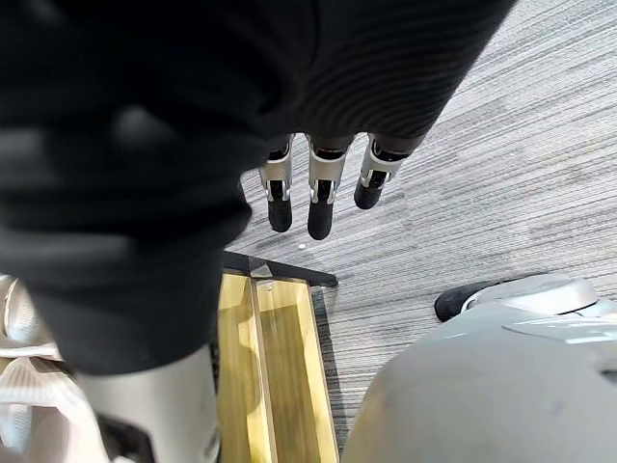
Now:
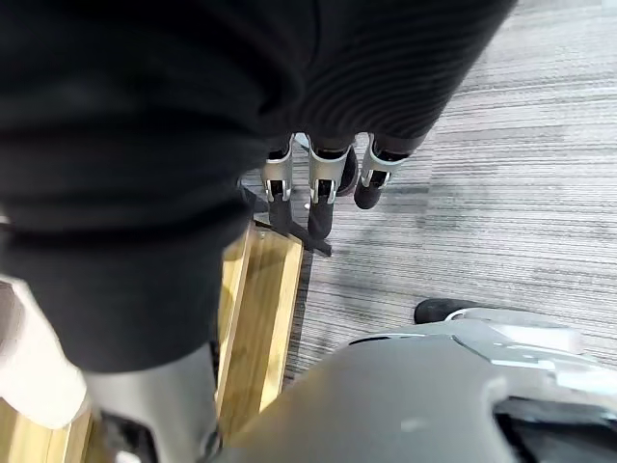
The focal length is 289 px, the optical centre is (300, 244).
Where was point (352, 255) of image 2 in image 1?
[357, 276]
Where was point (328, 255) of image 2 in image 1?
[335, 284]
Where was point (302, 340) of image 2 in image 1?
[339, 375]
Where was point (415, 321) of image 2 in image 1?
[440, 319]
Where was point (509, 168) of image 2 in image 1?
[468, 150]
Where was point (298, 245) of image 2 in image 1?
[303, 285]
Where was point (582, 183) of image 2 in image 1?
[539, 139]
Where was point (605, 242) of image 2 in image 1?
[585, 183]
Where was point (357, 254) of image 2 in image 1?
[361, 273]
